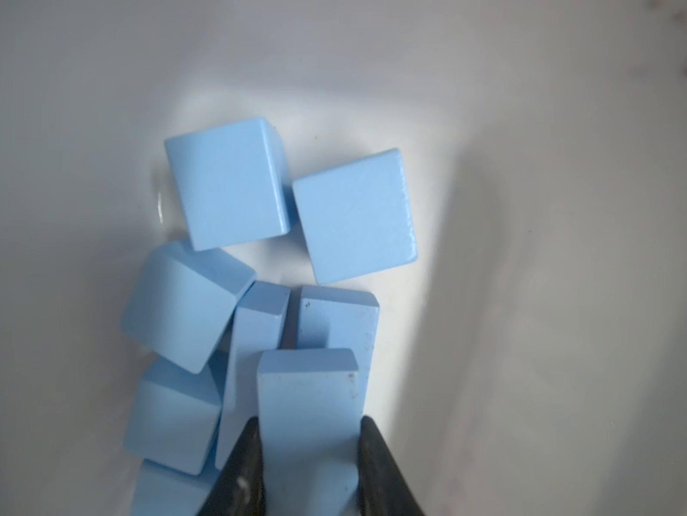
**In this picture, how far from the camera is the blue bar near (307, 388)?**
It's 7 centimetres away.

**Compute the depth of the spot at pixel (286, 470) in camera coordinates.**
It's roughly 8 centimetres from the lens.

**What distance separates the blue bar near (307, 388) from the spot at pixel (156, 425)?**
Roughly 6 centimetres in a straight line.

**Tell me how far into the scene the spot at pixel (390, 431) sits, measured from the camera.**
Roughly 13 centimetres.

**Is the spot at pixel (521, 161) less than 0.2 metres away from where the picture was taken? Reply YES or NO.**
YES.

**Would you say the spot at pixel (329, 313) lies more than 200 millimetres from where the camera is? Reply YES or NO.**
NO.

